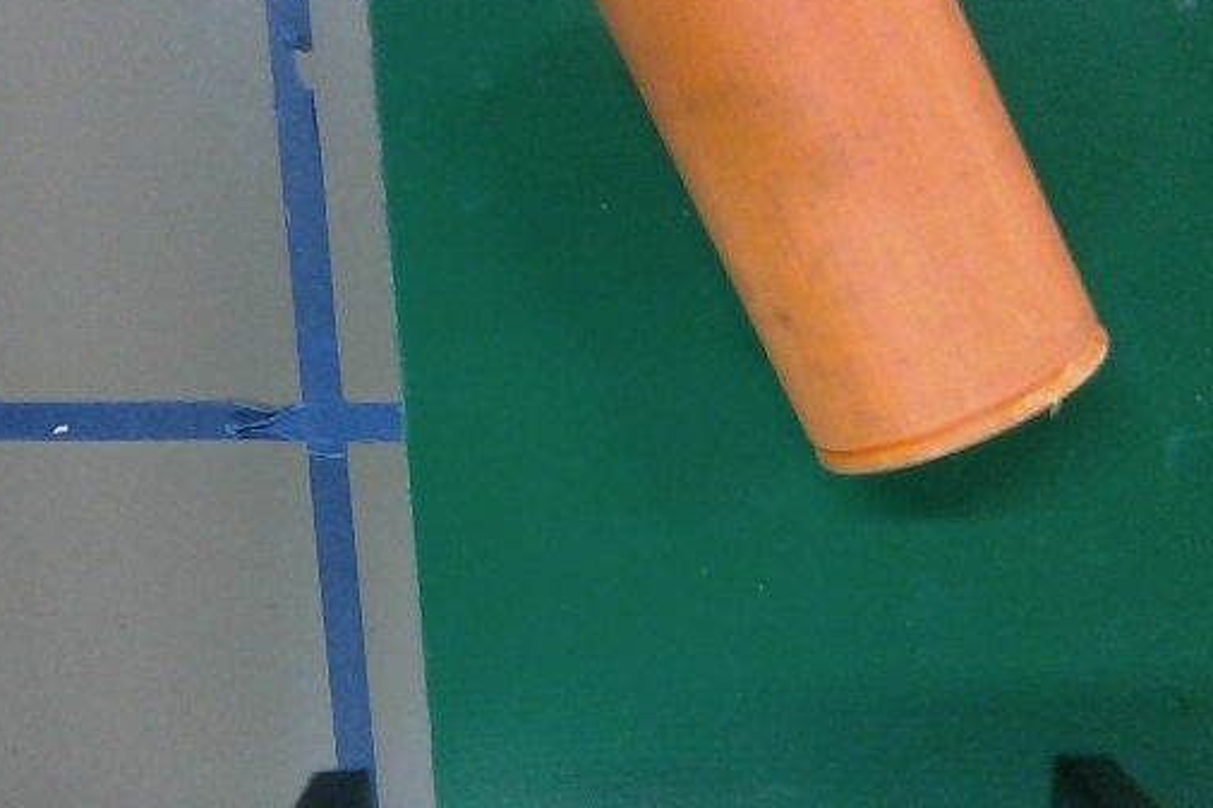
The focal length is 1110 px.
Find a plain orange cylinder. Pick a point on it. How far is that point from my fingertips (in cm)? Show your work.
Where the fingertips would meet: at (707, 795), depth ≈ 16.0 cm
Plain orange cylinder: at (787, 20), depth ≈ 14.4 cm
Forward = object depth − fingertip depth = 14.4 − 16.0 = -1.6 cm
Right of the fingertips ≈ 0.9 cm
Down from the fingertips ≈ -10.7 cm
Straight-line distance = √(forward² + right² + down²) = √((-1.6)² + 0.9² + (-10.7)²) = 10.9 cm
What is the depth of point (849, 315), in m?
0.15
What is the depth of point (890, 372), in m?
0.15
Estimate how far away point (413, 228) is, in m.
0.19
